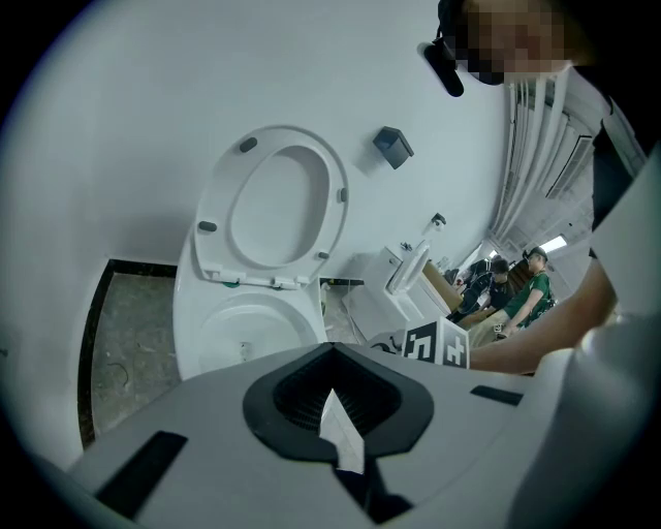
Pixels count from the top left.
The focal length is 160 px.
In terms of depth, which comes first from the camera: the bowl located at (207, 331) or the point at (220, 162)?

point at (220, 162)

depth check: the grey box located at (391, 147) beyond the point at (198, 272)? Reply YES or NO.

YES

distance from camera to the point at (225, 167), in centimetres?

24.6

